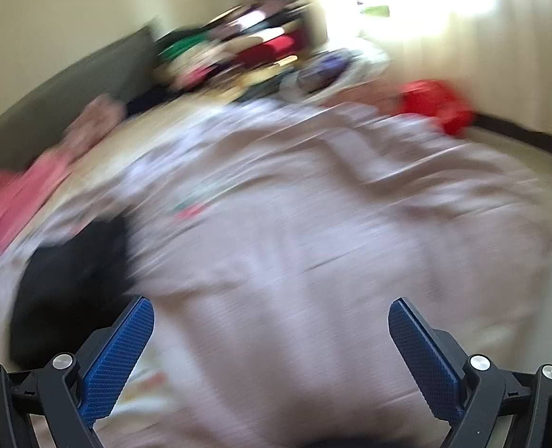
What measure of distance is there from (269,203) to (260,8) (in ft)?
5.969

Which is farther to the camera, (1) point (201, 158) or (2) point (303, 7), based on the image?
(2) point (303, 7)

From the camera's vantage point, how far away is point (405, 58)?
1.288 metres

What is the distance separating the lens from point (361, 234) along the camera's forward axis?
262 mm

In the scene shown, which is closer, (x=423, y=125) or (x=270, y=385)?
(x=270, y=385)

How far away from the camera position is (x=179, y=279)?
27.2cm

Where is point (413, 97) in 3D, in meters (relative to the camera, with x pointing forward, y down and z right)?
(1.193, -0.601, 0.656)

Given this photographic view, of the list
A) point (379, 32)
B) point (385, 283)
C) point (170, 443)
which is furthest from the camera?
point (379, 32)

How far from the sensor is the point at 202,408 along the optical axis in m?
0.171

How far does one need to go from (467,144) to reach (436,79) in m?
1.295

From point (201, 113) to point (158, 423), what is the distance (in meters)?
0.999

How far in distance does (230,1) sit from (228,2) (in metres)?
0.028

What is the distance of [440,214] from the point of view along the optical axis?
241 millimetres

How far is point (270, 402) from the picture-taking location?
0.168 metres

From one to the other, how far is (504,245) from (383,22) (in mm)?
1625

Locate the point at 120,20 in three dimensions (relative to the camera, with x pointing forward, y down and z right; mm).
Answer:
(1653, -1607, -1227)

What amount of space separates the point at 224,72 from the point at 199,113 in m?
0.718

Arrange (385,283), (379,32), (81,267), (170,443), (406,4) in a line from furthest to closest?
(379,32) > (406,4) > (81,267) > (385,283) > (170,443)

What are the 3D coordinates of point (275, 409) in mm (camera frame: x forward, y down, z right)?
(164, 121, 0)

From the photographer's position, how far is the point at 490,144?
1088mm

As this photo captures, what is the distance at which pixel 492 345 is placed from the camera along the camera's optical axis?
0.156 meters

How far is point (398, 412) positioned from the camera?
14.1cm

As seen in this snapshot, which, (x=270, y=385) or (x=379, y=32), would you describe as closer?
(x=270, y=385)
